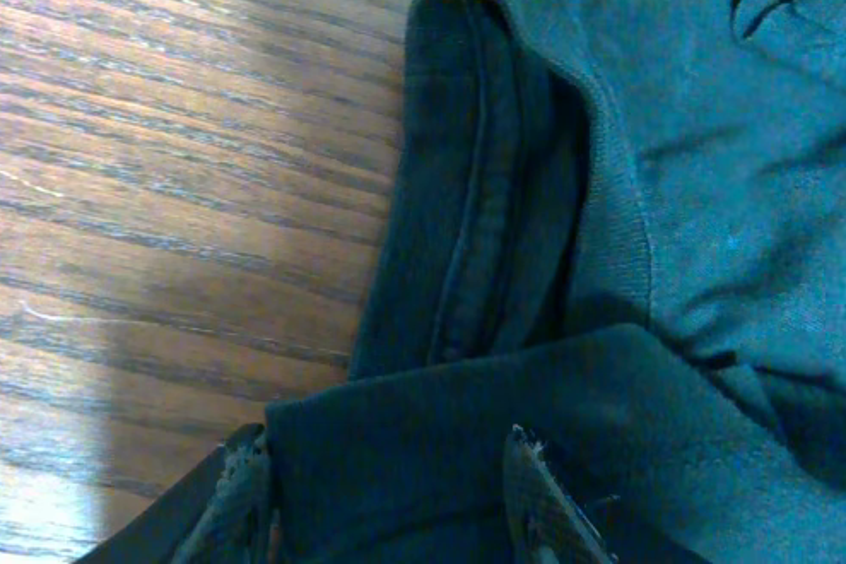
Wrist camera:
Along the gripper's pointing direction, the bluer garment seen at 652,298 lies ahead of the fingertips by 21 millimetres.
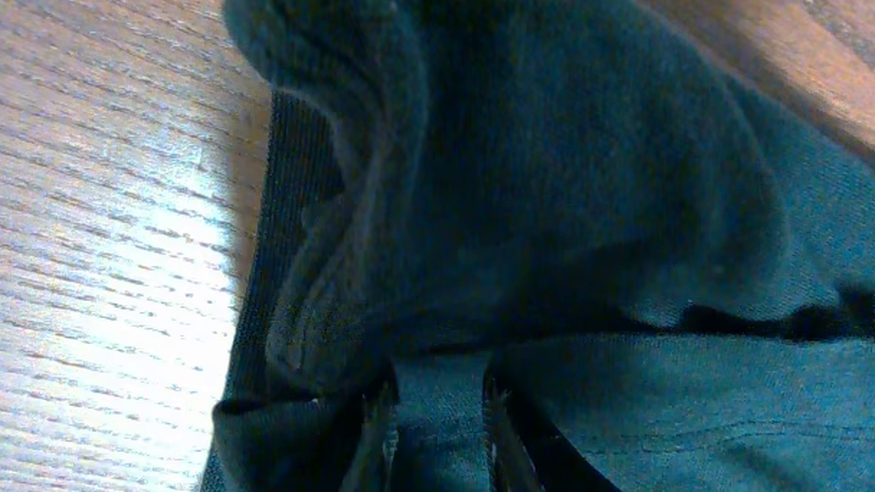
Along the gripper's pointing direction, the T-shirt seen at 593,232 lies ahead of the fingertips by 12 millimetres.
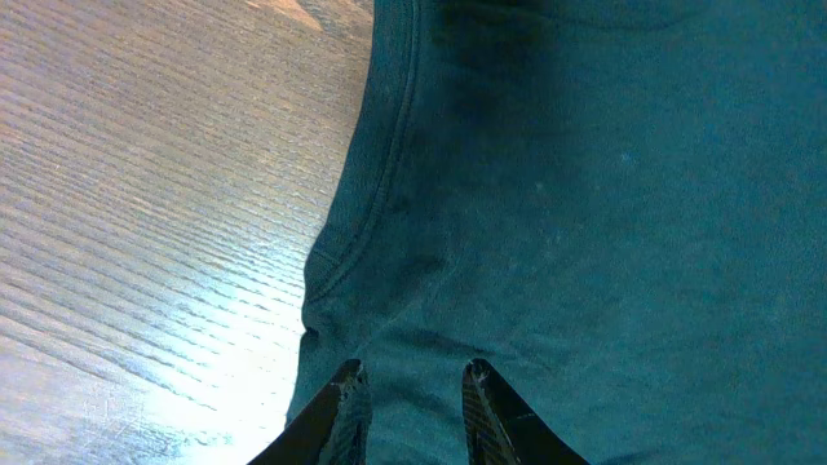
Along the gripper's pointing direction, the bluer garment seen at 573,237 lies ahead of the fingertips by 117 millimetres.
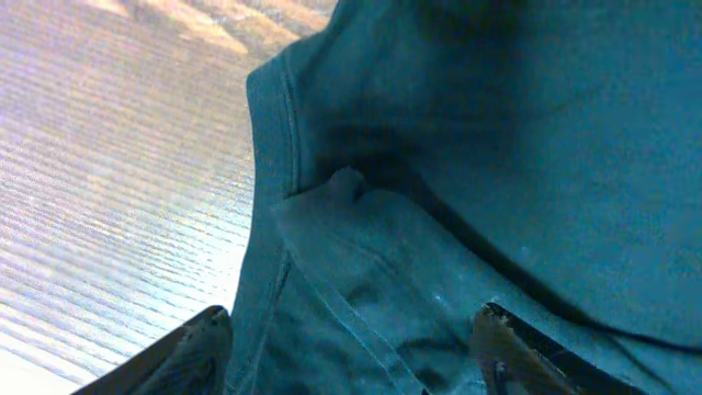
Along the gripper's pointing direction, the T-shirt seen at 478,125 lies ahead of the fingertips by 95 millimetres.
